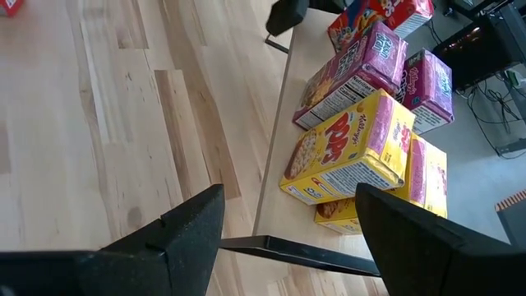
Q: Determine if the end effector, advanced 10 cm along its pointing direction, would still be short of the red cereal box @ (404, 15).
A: yes
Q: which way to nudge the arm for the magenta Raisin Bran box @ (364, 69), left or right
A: For the magenta Raisin Bran box @ (364, 69), it's right.
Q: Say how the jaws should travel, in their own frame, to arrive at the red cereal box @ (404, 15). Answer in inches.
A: The hand-frame displacement from the fingertips to the red cereal box @ (404, 15) is 5.7 in right, 3.6 in up and 9.6 in forward.
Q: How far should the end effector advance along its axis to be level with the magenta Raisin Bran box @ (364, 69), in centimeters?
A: About 13.9 cm, forward only.
